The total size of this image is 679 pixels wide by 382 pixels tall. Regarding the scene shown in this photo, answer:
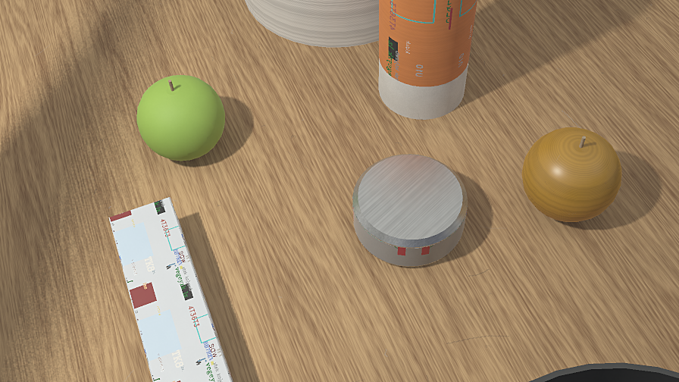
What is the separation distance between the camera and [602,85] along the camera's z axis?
25.56 inches

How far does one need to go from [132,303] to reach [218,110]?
0.565 ft

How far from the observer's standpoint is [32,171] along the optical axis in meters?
0.616

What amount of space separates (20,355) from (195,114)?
214 mm

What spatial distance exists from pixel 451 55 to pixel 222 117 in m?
0.189

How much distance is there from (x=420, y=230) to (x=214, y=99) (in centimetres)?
19.7

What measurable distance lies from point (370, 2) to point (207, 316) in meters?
0.319

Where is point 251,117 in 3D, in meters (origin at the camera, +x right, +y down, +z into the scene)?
(-0.077, -0.064, 0.642)

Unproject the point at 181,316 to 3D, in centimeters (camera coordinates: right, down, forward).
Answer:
(-10.5, 8.4, 49.2)

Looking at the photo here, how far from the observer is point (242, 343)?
1.698 feet

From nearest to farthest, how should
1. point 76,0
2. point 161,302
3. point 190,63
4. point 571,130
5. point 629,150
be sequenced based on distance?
point 161,302
point 571,130
point 629,150
point 190,63
point 76,0

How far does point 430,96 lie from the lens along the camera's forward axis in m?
0.611

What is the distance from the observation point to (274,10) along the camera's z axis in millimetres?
678

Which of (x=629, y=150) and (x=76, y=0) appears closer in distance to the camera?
(x=629, y=150)

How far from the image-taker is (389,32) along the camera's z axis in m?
0.575

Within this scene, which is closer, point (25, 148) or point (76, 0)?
point (25, 148)

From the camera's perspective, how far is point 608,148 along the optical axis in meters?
0.531

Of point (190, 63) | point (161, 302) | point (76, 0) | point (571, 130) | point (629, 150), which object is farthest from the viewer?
point (76, 0)

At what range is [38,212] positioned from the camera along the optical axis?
591mm

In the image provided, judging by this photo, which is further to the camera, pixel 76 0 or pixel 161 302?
pixel 76 0

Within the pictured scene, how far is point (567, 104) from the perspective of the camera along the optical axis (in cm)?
63.7

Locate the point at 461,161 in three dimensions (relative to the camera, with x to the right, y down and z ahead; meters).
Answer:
(0.100, -0.024, 0.605)
